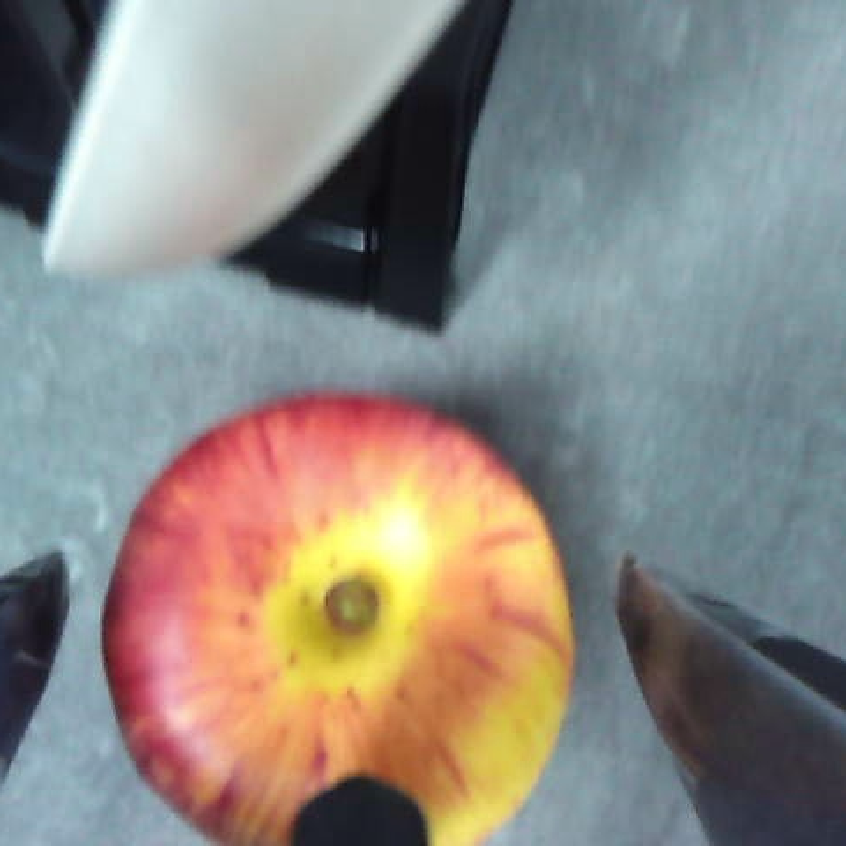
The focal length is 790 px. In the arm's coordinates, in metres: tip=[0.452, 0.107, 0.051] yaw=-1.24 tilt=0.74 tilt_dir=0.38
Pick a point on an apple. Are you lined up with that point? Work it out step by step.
Apple: at (339, 617)
Where the gripper would land if lowered vertically: (346, 573)
Error right in the picture ≈ 0.000 m
Error up in the picture ≈ -0.010 m
Picture right, in the arm's axes = (cos(yaw), sin(yaw)) = (cos(-1.24), sin(-1.24)) = (0.325, -0.946)
Picture up, in the arm's axes = (-sin(yaw), cos(yaw)) = (0.946, 0.325)
Move = error right × picture right + error up × picture up = 0.000 × (0.325, -0.946) + (-0.010) × (0.946, 0.325) = (-0.009, -0.003) m
Target = tip + move = (0.452, 0.107) + (-0.009, -0.003) = (0.443, 0.104) m
Length of the move = √((-0.009)² + (-0.003)²) = 0.009 m
Lined up (within 0.02 m)? 0.009 < 0.02, so yes
